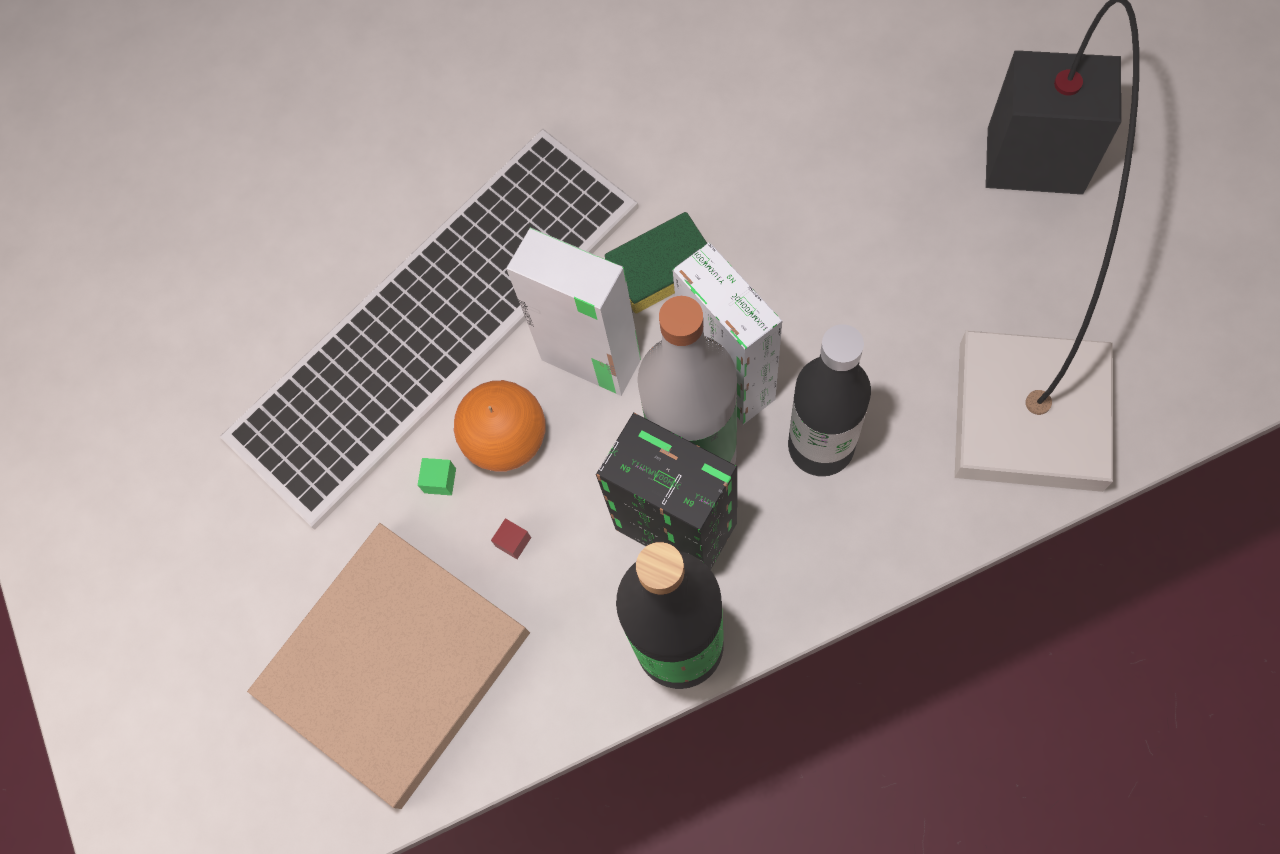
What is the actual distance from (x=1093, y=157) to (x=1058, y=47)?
18.1cm

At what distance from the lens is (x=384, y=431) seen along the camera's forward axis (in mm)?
1118

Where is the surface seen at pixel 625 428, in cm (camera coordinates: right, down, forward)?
(-1.1, 0.1, 94.0)

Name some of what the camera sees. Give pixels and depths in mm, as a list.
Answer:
- bottle [830,404]: 943 mm

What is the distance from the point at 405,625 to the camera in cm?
104.6

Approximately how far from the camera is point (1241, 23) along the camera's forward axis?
1216 mm

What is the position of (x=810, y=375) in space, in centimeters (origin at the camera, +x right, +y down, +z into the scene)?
(13.2, -4.0, 94.6)

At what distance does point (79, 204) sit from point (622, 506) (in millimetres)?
681

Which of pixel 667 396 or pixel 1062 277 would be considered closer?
pixel 667 396

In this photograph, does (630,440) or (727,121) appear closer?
(630,440)

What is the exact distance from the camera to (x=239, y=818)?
102.9 centimetres

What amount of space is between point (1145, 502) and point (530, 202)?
3.279ft

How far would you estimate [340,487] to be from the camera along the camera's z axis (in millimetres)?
1106

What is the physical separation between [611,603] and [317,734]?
26.9 centimetres

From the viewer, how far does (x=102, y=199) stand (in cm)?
124.4

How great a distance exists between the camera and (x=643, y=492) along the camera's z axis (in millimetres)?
922

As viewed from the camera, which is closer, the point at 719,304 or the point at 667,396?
the point at 667,396

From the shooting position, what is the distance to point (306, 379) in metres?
1.14
